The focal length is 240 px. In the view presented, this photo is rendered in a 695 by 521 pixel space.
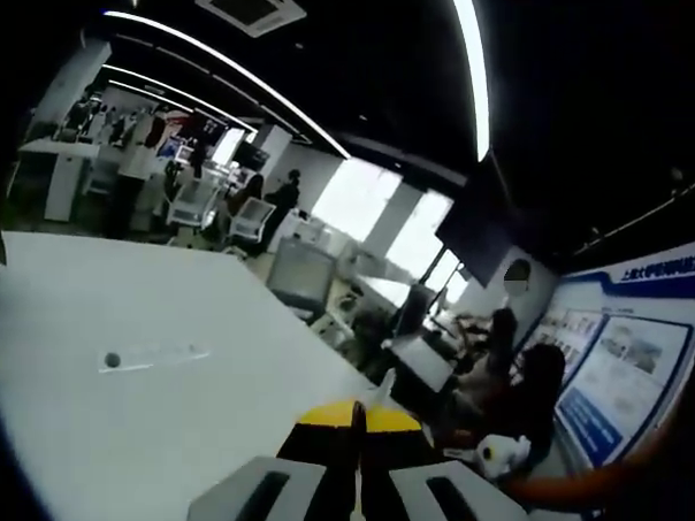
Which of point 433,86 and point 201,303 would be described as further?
point 433,86

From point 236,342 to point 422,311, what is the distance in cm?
75.9

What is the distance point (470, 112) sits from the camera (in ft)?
6.894

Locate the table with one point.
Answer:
(152,436)

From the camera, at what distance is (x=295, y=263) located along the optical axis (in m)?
1.417

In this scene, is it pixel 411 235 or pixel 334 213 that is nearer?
pixel 411 235

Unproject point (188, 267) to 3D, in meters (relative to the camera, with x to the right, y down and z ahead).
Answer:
(-0.603, 0.009, 0.780)

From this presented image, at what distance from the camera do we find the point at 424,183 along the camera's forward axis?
481.2 centimetres

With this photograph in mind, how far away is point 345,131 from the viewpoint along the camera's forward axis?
15.077 feet

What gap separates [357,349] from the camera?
2.249m

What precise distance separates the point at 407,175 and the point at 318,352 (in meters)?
4.957

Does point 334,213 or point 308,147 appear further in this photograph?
point 308,147

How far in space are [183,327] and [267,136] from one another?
244.53 inches

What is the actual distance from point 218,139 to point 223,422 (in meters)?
3.300

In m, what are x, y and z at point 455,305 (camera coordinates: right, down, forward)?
(1.983, 0.799, 4.134)

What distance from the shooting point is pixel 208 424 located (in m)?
0.313

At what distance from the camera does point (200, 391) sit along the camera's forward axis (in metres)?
0.372

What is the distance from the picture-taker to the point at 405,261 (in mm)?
4734
